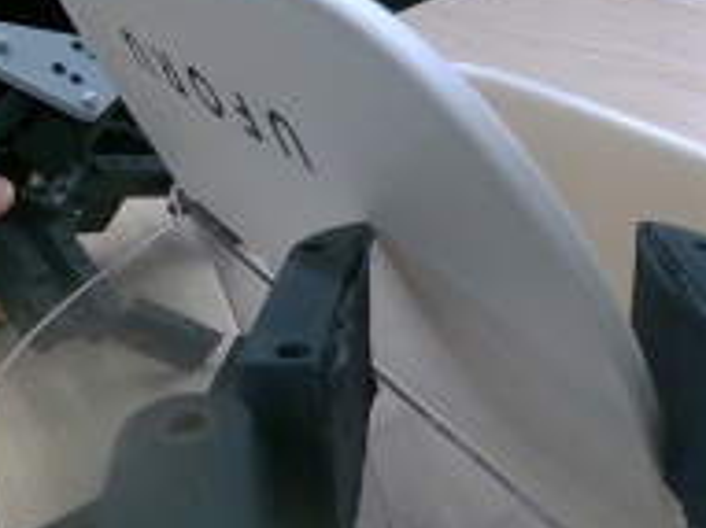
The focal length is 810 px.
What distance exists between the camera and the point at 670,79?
47.5 centimetres

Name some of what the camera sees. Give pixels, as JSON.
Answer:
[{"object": "cream lid", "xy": [338, 193]}]

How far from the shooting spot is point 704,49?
497 mm

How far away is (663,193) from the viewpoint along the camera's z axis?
18.0 cm

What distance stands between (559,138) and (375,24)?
133mm

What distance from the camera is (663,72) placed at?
48.5cm

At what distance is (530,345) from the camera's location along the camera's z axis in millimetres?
96

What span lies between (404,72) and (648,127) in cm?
11.9

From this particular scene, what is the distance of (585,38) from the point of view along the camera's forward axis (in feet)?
1.79

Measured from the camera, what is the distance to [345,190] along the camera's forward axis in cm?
12.2

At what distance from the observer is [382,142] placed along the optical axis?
0.09 metres

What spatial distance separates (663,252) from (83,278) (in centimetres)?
27.6

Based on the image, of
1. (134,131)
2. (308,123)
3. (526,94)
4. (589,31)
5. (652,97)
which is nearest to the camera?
(308,123)

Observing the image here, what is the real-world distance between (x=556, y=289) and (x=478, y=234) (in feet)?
0.04

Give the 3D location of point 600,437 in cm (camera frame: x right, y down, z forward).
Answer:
(3.0, 2.1, 9.5)

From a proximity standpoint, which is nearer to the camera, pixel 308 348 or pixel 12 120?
pixel 308 348

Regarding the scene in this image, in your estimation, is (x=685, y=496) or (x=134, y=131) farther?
(x=134, y=131)

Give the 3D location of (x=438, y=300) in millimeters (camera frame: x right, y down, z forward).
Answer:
(13, 5, 118)
